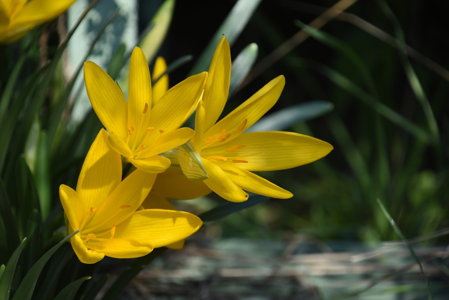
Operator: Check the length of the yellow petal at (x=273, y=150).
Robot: roughly 1.9 inches
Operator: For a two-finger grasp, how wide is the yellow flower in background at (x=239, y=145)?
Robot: roughly 2.3 inches
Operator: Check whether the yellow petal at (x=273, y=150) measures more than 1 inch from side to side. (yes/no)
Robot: no
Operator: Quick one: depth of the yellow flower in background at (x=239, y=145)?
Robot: roughly 6.2 inches
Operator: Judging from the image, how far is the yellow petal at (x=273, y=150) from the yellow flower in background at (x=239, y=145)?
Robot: roughly 0.5 inches
